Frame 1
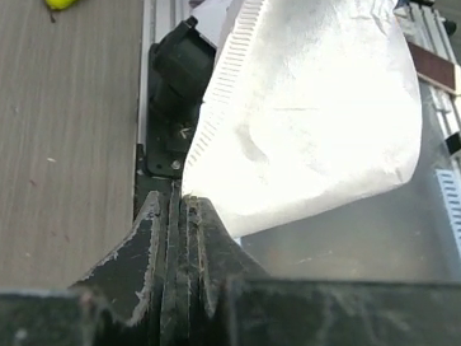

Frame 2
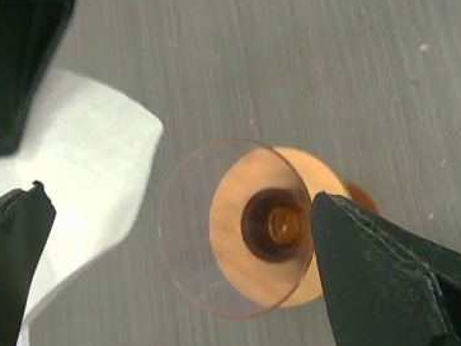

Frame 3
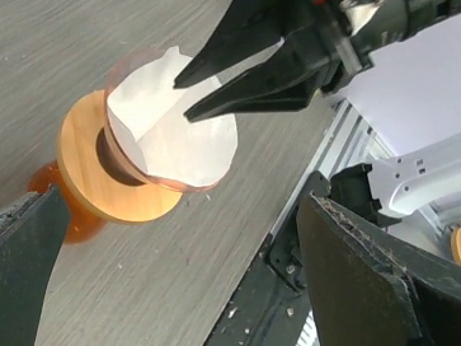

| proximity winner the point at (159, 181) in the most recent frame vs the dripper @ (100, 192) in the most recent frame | the point at (159, 181) in the most recent frame |
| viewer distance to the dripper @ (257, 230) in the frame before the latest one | 40 cm |
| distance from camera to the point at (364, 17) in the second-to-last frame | 51 cm |
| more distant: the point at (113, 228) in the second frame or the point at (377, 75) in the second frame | the point at (377, 75) in the second frame |
